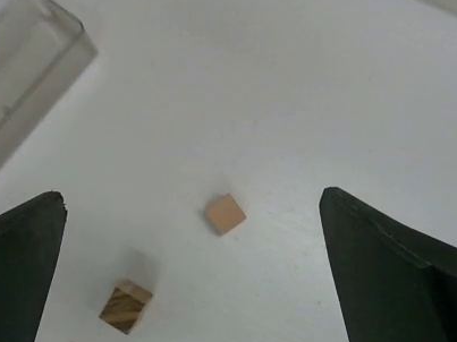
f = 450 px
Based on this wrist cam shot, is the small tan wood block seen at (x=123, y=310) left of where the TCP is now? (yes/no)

Yes.

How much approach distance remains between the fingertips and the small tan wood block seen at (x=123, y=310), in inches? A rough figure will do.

About 2 inches along the axis.

